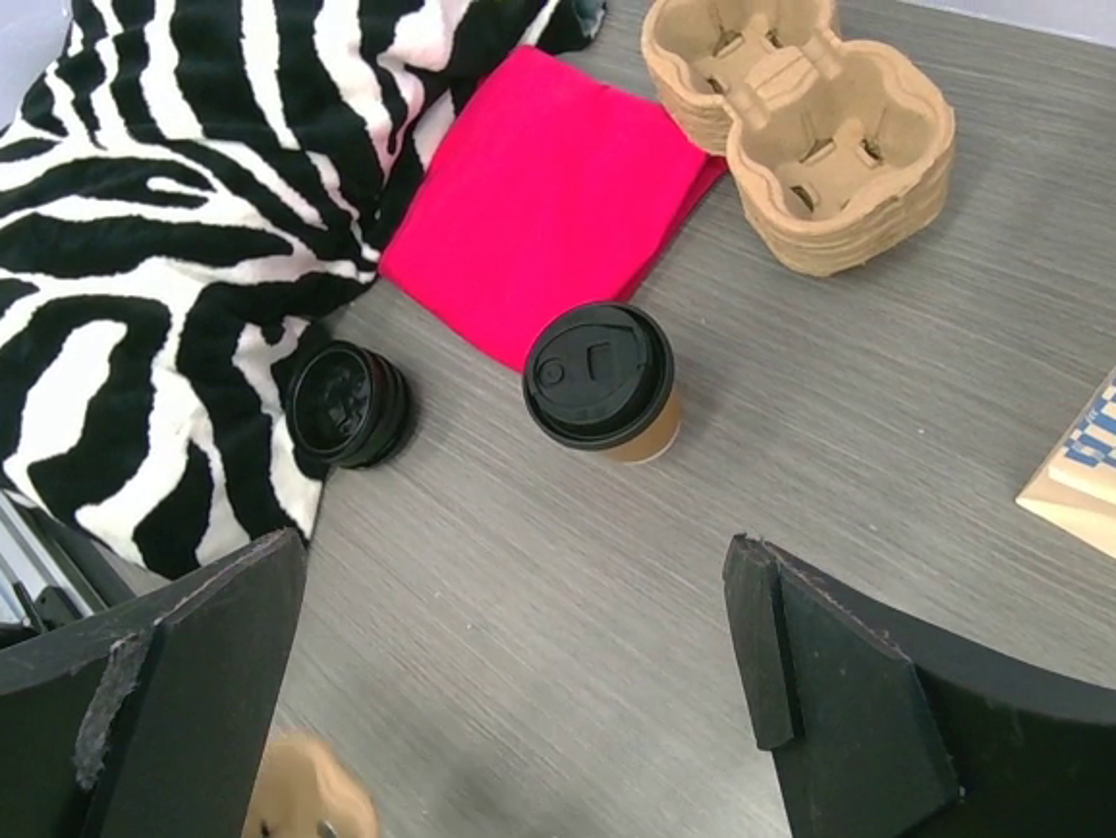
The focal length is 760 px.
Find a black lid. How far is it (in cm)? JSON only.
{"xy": [599, 367], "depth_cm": 42.3}
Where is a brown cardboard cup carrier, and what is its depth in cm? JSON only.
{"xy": [831, 130], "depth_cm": 45.3}
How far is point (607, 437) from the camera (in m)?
0.421
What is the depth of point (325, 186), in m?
0.566
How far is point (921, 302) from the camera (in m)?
0.463
